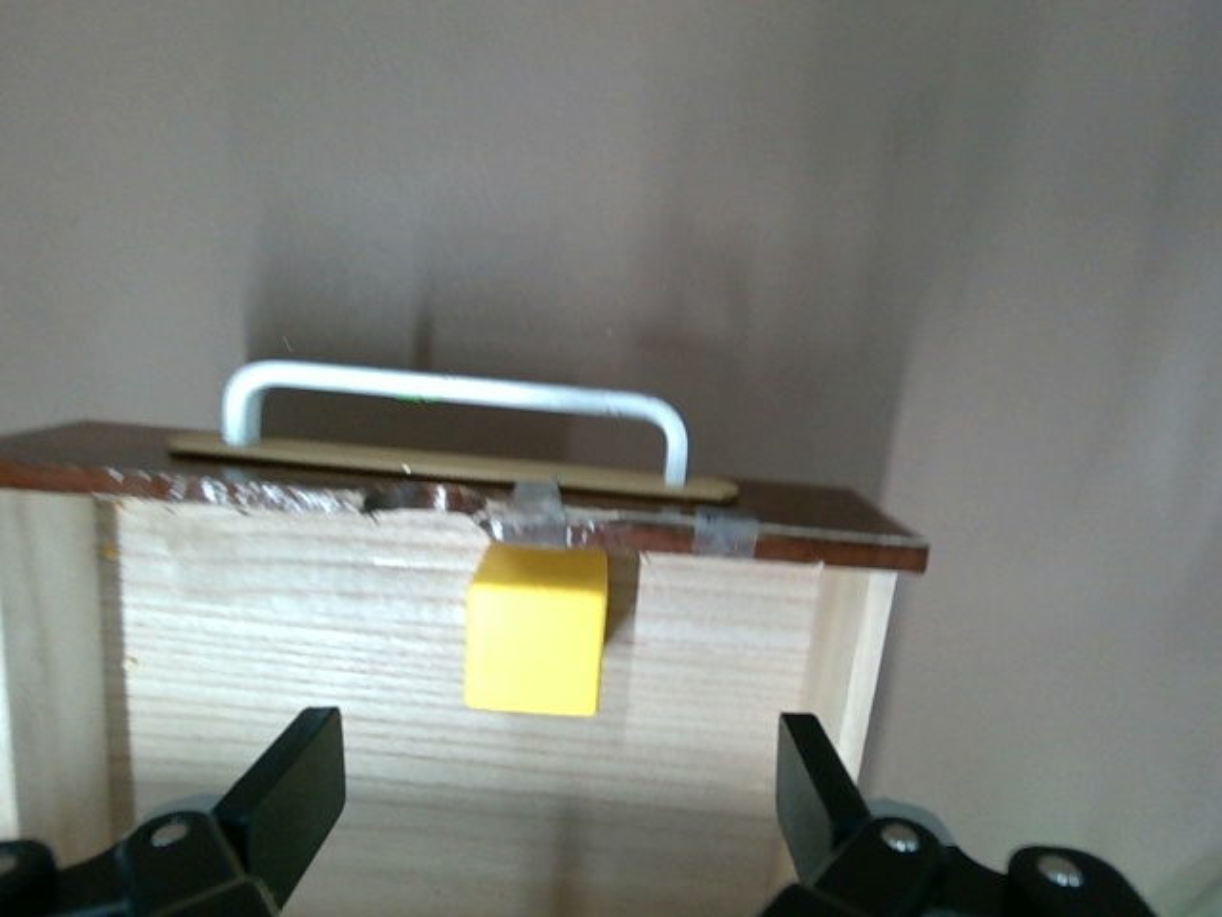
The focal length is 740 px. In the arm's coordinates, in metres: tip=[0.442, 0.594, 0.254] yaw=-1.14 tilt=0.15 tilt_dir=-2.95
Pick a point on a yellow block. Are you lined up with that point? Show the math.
Yellow block: pixel (539, 627)
Where the gripper would land: (607, 447)
Error right in the picture ≈ -0.018 m
Error up in the picture ≈ -0.023 m
Picture right, in the arm's axes = (cos(yaw), sin(yaw)) = (cos(-1.14), sin(-1.14)) = (0.418, -0.909)
Picture up, in the arm's axes = (-sin(yaw), cos(yaw)) = (0.909, 0.418)
Move = error right * picture right + error up * picture up = -0.018 * (0.418, -0.909) + (-0.023) * (0.909, 0.418) = (-0.028, 0.007) m
New position = tip + move = (0.442, 0.594) + (-0.028, 0.007) = (0.414, 0.601) m
Distance to move = sqrt((-0.028)^2 + 0.007^2) = 0.029 m
Lined up (within 0.02 m)? 0.029 >= 0.02, so no
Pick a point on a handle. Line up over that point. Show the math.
Handle: pixel (464, 394)
Where the gripper would land: (607, 447)
Error right in the picture ≈ -0.045 m
Error up in the picture ≈ 0.056 m
Picture right, in the arm's axes = (cos(yaw), sin(yaw)) = (cos(-1.14), sin(-1.14)) = (0.418, -0.909)
Picture up, in the arm's axes = (-sin(yaw), cos(yaw)) = (0.909, 0.418)
Move = error right * picture right + error up * picture up = -0.045 * (0.418, -0.909) + 0.056 * (0.909, 0.418) = (0.032, 0.064) m
New position = tip + move = (0.442, 0.594) + (0.032, 0.064) = (0.474, 0.658) m
Distance to move = sqrt(0.032^2 + 0.064^2) = 0.072 m
Already lined up (within 0.02 m)? 0.072 >= 0.02, so no
